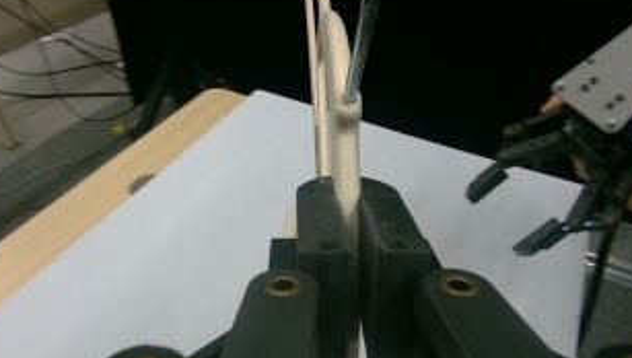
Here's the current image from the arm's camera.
From the viewpoint of this photo, the spot at (108, 274) is four hundred fifty-nine millimetres away.
The picture puts the spot at (256, 258) at a depth of four hundred seventy-eight millimetres.
From the viewpoint of this photo, the spot at (598, 186) is three hundred thirty-five millimetres away.
In camera coordinates, the spot at (17, 344) has a depth of three hundred ninety-nine millimetres.
In this image, the depth of the spot at (143, 132) is roughly one thousand five hundred sixty-five millimetres.
In the depth comparison of the spot at (258, 52) and the spot at (410, 89), the closer one is the spot at (410, 89).
